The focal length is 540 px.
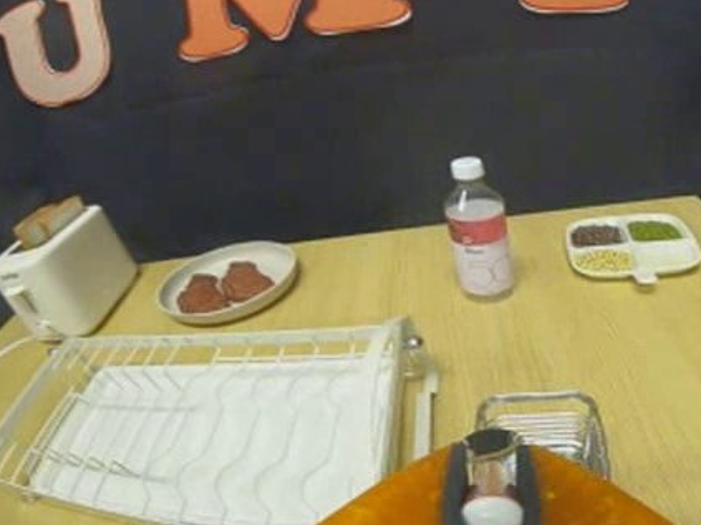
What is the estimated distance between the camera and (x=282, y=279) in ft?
2.179

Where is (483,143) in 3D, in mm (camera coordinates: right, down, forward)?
(176, -188, 710)

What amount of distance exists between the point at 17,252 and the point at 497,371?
635 millimetres

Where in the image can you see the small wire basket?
(546, 423)

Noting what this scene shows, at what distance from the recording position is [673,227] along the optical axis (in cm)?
58.1

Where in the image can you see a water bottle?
(476,231)

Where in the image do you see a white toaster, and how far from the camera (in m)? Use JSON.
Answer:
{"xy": [62, 267], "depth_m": 0.646}

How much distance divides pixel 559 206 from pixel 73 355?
0.680 m

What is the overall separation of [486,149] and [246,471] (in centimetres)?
54.9

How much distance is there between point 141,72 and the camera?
0.723 metres

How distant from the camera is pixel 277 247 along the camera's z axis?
2.464ft

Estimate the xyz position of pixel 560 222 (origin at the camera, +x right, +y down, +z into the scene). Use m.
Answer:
(0.277, -0.062, 0.681)

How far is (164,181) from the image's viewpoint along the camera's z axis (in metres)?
0.822

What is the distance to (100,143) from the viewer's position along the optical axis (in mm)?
799

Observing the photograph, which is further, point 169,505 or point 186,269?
point 186,269

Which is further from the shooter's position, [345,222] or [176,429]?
[345,222]

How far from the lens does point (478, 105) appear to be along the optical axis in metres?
0.683

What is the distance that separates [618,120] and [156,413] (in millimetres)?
708

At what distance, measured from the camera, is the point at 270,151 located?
767mm

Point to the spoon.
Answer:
(491, 507)

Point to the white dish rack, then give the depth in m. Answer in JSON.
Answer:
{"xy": [198, 428], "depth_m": 0.486}

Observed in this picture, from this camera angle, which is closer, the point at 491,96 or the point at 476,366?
the point at 476,366
